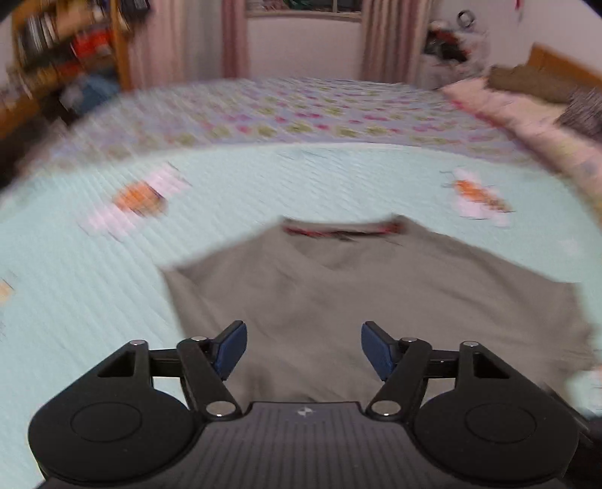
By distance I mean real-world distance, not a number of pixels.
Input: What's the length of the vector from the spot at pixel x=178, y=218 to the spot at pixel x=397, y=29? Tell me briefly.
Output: Close to 209 cm.
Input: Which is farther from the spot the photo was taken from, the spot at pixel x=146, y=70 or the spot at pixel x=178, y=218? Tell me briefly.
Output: The spot at pixel x=146, y=70 is further away.
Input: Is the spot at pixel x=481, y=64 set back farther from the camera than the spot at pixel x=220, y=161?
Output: yes
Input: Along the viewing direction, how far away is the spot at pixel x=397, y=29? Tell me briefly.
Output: Its depth is about 142 cm.
